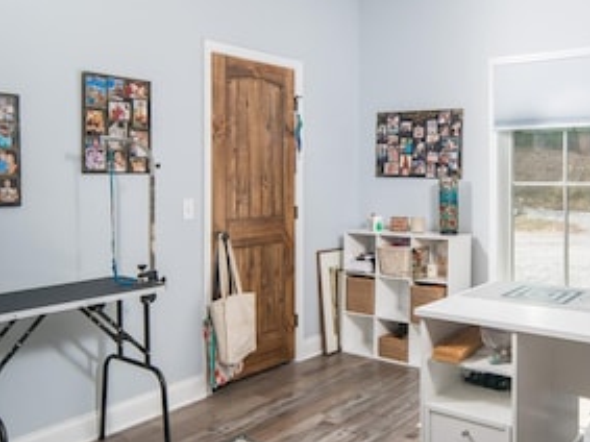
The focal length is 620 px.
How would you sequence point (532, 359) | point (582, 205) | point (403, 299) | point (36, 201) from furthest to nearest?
point (403, 299) > point (582, 205) > point (36, 201) > point (532, 359)

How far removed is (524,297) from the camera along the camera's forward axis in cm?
270

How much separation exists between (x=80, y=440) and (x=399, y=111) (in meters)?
3.08

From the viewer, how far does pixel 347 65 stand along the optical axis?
4974 millimetres

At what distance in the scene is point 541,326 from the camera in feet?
7.23

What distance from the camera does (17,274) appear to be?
10.5ft

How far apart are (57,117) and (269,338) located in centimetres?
199

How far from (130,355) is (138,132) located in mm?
1241

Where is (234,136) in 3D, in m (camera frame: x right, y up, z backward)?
(-0.36, 0.54, -4.19)

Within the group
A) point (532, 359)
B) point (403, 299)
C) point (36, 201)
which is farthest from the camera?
point (403, 299)

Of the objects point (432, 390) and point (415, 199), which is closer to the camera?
point (432, 390)

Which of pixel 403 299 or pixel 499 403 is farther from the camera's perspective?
pixel 403 299

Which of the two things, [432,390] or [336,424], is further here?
[336,424]

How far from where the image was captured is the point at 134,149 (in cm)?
351

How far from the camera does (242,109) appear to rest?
13.9 ft

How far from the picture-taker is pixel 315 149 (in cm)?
473

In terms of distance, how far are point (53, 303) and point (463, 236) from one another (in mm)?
2655

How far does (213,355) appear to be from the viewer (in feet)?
13.0

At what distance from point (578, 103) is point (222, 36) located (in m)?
2.30

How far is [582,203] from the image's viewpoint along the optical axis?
390cm

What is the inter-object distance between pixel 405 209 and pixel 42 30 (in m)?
2.62

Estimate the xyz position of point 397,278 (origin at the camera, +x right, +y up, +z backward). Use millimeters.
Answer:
(754, -419, -4435)

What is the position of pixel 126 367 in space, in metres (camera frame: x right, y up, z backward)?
(-0.91, -0.82, -3.61)
